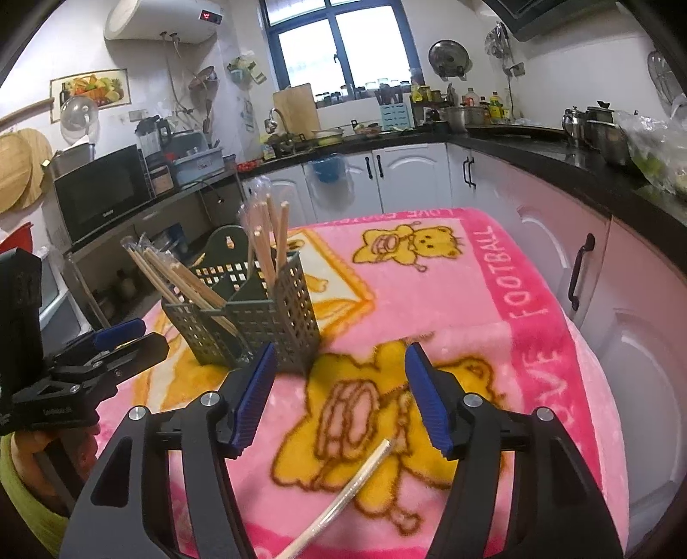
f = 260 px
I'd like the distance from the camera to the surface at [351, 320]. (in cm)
Somewhere near 35.1 centimetres.
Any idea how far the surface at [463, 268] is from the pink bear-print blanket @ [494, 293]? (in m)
Straight line: 0.080 metres.
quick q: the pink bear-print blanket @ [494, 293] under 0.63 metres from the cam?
Yes
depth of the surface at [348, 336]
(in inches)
Somewhere near 12.8 inches.
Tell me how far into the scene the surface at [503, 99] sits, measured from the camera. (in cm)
About 114.6 centimetres from the camera.
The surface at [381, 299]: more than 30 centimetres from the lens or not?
Yes
